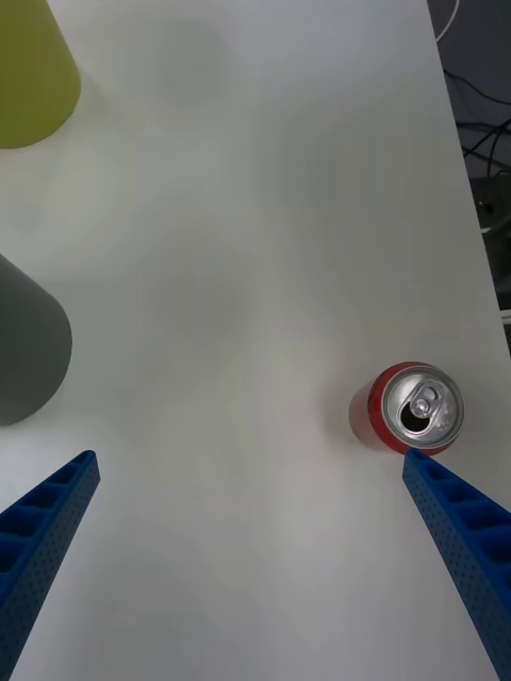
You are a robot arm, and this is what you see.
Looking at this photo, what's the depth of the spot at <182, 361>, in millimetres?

424 millimetres, roughly.

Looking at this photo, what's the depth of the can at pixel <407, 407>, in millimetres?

279 millimetres, roughly.

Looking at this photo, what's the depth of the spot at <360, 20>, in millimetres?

508 millimetres, roughly.

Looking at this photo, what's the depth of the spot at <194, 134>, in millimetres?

488 millimetres, roughly.

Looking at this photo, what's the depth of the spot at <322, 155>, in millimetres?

468 millimetres, roughly.

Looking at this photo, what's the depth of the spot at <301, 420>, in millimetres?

402 millimetres, roughly.

